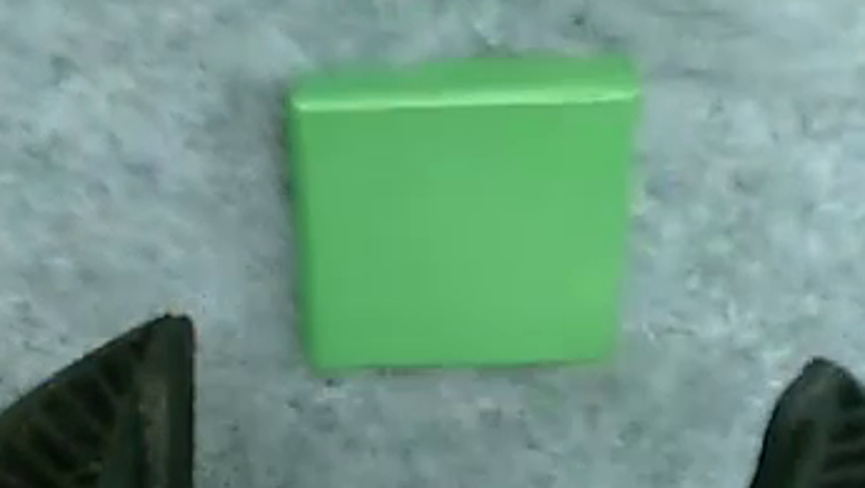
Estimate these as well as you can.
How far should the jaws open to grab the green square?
0.035 m

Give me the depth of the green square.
0.117 m

